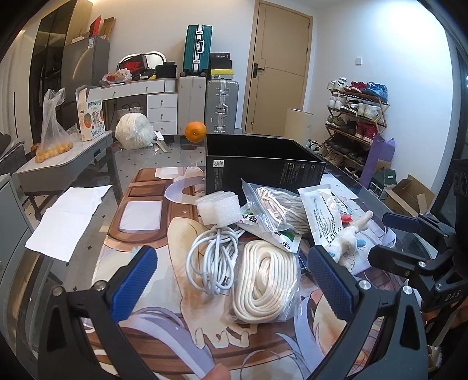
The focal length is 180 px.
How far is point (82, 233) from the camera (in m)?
0.171
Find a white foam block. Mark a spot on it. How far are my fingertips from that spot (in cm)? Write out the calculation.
Where the fingertips would meet: at (232, 241), depth ~ 13.1 cm
White foam block: at (218, 209), depth ~ 15.2 cm
Forward = object depth - fingertip depth = 15.2 - 13.1 = 2.1 cm
Right of the fingertips ~ -1.2 cm
Down from the fingertips ~ -2.2 cm
Straight-line distance = sqrt(forward**2 + right**2 + down**2) = sqrt(2.1**2 + (-1.2)**2 + (-2.2)**2) = 3.3 cm
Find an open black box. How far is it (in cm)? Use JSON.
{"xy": [263, 169], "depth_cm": 23.4}
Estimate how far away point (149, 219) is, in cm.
21.4
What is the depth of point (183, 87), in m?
1.602
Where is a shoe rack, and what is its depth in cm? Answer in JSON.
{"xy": [357, 117], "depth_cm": 125.9}
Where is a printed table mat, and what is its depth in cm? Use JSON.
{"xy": [181, 292], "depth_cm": 13.8}
